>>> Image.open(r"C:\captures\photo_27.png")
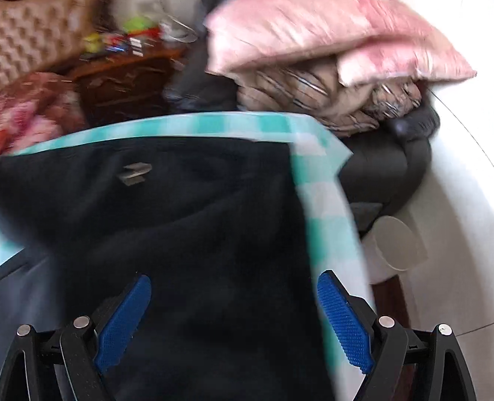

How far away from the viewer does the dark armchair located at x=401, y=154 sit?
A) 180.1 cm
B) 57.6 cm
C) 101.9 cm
B)
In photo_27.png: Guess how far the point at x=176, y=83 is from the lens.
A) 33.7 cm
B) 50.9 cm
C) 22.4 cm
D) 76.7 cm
B)
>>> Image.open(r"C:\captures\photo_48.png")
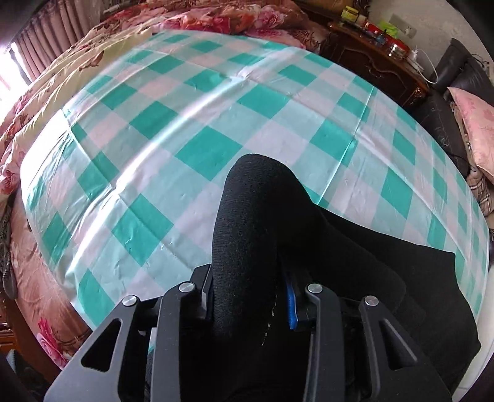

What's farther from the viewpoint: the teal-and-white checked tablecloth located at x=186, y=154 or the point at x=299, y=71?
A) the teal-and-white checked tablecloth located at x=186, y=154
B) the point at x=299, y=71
B)
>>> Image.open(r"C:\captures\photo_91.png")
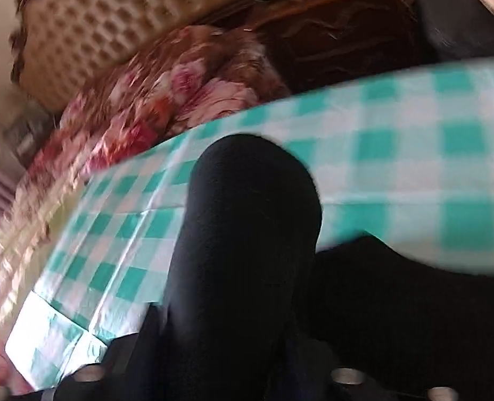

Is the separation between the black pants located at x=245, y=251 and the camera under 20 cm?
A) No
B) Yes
B)
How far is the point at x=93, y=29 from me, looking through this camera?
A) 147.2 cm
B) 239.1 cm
A)
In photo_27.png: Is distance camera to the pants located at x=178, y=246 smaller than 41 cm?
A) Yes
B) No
A)
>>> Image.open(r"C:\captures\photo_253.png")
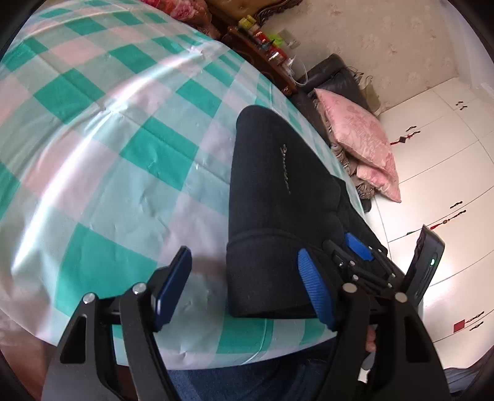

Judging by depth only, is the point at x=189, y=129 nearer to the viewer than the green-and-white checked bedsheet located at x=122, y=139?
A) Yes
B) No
B)
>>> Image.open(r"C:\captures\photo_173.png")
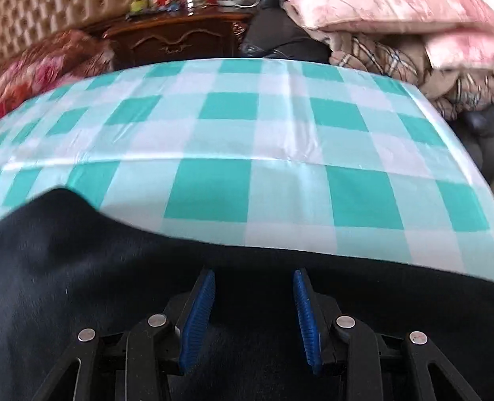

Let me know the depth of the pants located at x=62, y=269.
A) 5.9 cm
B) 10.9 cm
B)
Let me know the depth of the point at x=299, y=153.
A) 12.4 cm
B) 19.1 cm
B)
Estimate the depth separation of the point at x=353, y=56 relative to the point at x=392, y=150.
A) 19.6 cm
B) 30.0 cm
A)
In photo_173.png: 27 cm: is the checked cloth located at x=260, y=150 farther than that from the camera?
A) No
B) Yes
A)
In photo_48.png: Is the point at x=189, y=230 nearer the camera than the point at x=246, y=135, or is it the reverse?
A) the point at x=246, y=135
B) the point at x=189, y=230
B)
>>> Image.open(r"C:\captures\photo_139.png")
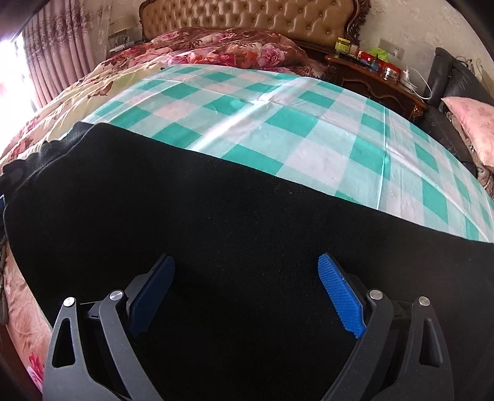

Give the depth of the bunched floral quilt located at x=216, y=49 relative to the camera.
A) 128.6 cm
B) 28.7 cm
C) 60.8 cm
C)
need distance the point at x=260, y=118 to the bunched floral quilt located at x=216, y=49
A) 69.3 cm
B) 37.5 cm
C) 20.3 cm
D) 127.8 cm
A)
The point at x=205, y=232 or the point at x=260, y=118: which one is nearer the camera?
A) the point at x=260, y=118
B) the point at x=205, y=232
B)
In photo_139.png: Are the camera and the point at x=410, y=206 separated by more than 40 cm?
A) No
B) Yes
A)
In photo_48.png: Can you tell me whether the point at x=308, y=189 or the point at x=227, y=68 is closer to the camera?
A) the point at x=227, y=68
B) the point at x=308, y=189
B)
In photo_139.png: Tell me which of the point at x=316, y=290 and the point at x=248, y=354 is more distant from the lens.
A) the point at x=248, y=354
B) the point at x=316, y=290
B)
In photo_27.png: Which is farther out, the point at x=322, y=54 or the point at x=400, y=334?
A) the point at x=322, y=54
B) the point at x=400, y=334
A)
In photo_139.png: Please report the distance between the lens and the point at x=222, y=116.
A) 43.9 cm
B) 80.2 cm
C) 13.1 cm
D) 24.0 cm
D)
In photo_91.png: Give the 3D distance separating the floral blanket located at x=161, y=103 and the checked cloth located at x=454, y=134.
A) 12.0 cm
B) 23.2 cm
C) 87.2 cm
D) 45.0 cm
C)
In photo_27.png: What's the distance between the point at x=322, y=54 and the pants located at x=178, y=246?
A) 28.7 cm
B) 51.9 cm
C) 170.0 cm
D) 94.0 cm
B)
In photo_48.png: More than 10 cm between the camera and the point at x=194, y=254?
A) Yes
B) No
A)
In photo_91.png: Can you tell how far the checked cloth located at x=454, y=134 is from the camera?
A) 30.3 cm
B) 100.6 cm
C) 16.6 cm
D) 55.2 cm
A)
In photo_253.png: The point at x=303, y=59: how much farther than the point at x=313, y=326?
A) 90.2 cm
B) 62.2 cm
A)
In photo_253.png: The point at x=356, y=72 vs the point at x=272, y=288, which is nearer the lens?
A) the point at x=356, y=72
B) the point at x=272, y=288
B)
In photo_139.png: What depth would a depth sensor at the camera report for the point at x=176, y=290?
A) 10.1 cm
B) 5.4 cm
A)
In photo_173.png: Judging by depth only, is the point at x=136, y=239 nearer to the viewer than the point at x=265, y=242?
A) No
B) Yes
B)
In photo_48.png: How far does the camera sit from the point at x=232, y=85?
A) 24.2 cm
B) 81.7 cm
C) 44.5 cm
A)
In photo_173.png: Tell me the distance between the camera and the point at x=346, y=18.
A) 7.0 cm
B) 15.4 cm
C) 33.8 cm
C)
